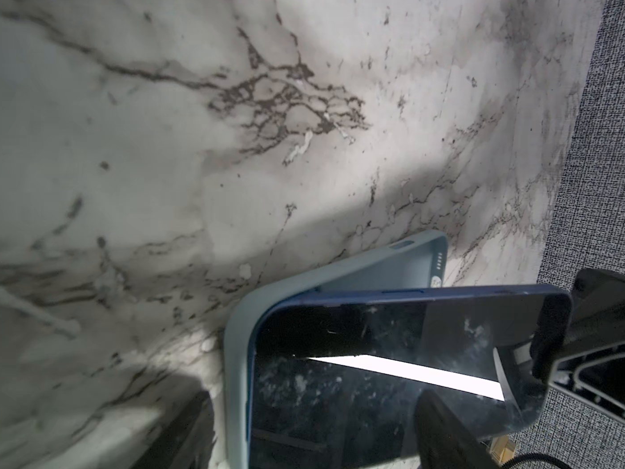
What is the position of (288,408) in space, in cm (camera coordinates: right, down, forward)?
(-0.8, 5.5, 10.0)

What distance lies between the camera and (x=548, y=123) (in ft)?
1.147

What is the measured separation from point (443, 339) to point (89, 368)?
119mm

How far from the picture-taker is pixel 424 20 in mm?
139

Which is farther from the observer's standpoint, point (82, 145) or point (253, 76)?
point (253, 76)

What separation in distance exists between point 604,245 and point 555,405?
12.24 inches

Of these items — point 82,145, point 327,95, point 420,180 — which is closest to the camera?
point 82,145

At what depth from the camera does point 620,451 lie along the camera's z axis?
1.748 feet

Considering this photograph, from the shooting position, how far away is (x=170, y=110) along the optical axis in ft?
0.240

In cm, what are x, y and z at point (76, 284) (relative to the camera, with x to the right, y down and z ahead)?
(-5.3, 1.1, 6.7)

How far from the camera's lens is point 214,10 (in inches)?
2.98

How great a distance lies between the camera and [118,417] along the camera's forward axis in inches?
3.10

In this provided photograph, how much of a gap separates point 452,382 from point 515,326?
3.8 cm

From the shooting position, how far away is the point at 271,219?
0.101 m

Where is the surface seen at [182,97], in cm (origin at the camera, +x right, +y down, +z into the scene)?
(-3.2, -3.2, 7.4)

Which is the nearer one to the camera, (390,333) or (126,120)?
(126,120)

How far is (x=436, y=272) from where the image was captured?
0.633ft

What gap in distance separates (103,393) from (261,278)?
51 millimetres

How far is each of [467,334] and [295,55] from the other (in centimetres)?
12.0

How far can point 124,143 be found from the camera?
0.068m

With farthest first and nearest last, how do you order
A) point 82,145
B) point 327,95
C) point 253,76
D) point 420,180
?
point 420,180
point 327,95
point 253,76
point 82,145

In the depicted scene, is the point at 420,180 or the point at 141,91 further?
the point at 420,180

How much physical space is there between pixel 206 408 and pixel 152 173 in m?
0.065
